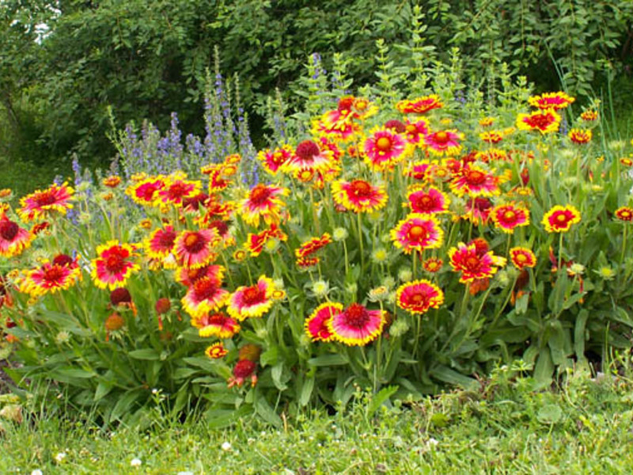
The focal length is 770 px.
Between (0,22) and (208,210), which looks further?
(0,22)

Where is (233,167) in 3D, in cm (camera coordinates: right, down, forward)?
(-29, -24, 269)

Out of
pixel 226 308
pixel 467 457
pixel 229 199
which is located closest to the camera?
pixel 467 457

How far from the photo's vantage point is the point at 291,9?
7285 mm

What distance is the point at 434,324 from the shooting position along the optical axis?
2496 millimetres

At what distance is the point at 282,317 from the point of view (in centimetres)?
249

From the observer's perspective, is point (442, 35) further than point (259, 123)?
No

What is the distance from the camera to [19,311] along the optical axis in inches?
106

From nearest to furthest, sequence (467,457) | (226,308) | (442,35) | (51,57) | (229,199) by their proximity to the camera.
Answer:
(467,457) → (226,308) → (229,199) → (442,35) → (51,57)

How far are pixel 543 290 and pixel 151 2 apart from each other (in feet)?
18.1

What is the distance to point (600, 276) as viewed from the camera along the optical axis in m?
2.57

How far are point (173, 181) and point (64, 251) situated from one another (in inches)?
24.7

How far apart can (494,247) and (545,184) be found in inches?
14.5

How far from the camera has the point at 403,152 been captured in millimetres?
2355

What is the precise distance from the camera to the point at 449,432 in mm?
2193

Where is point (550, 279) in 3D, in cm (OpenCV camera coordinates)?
(78, 14, 258)

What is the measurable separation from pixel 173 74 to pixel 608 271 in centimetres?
610

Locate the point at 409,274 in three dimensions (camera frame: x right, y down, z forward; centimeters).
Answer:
(27, 11, 228)

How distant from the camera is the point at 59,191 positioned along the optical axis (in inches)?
99.6

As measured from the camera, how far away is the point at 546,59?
667 centimetres

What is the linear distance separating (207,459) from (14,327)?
3.33 ft

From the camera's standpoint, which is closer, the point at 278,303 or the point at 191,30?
the point at 278,303

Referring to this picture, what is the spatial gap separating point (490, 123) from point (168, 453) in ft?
5.59
